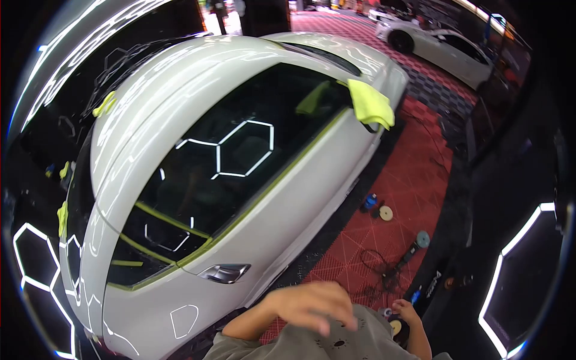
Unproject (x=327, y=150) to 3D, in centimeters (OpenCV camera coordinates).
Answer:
(16.5, -15.0, 73.6)

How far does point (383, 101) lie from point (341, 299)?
696 mm

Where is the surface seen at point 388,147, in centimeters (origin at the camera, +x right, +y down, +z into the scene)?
(110.1, -43.1, 175.6)

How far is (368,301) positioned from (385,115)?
1.333 meters

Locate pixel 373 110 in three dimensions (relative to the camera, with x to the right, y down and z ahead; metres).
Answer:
(0.316, -0.282, 0.583)

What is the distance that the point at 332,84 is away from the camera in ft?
2.405

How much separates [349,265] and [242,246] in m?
1.013

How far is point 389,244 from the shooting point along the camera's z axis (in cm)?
131.4

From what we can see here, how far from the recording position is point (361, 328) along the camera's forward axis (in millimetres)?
258

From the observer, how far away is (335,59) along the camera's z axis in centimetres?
105.9

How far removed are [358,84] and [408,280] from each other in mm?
1488

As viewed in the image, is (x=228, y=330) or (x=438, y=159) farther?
(x=438, y=159)

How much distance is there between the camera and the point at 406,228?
1356mm

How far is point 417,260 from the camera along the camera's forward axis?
1.181 metres

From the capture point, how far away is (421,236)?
3.752 ft

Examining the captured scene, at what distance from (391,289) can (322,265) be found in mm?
627

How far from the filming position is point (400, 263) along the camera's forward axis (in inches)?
46.50

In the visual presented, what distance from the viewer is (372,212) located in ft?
4.809

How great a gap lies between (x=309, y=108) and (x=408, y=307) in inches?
36.25
